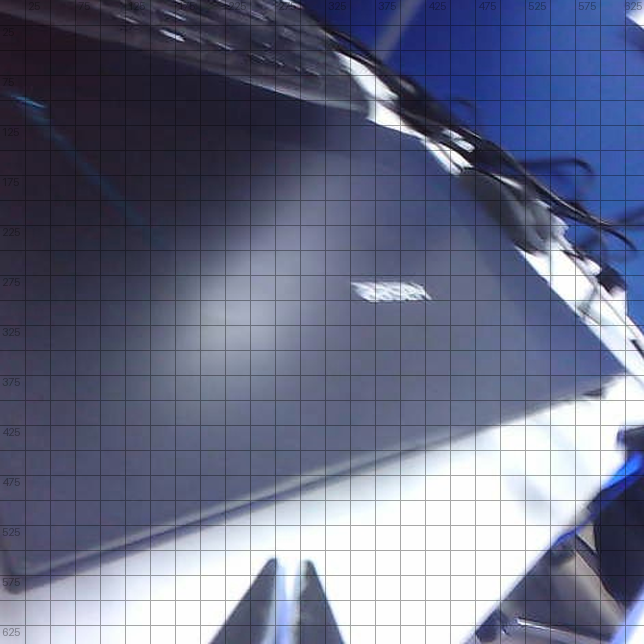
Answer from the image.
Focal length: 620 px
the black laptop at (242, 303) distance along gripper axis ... 14.1 cm
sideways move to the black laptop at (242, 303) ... 3.3 cm left
